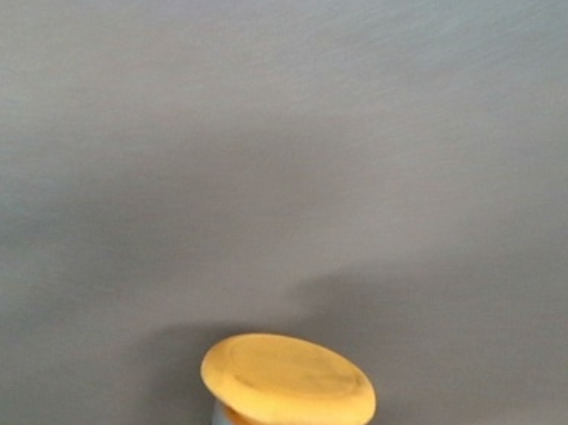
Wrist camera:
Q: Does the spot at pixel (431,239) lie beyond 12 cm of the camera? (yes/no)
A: yes
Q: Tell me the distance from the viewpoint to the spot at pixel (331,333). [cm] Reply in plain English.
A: The z-distance from the camera to the spot at pixel (331,333) is 17.2 cm.
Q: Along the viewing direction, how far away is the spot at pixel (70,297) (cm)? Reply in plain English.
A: Seen from the camera, the spot at pixel (70,297) lies at a depth of 16.6 cm.
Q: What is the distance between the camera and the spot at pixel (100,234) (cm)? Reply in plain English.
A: The spot at pixel (100,234) is at a depth of 16.3 cm.
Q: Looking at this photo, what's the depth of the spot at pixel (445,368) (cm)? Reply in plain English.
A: The spot at pixel (445,368) lies at roughly 17.6 cm from the camera.
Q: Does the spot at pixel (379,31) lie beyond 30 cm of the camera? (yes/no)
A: no
